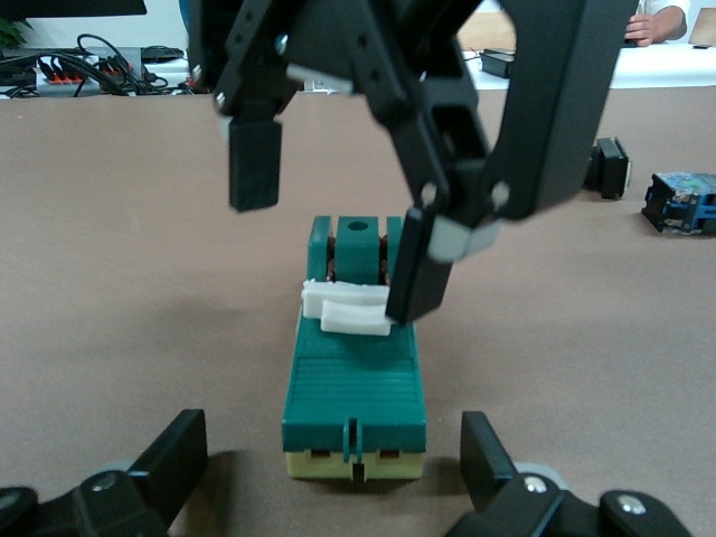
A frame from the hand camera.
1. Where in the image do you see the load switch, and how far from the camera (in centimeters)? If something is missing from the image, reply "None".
(356, 382), 13.7 cm
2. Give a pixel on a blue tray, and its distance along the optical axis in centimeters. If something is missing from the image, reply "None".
None
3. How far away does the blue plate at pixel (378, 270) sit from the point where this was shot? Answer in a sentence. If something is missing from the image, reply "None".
None
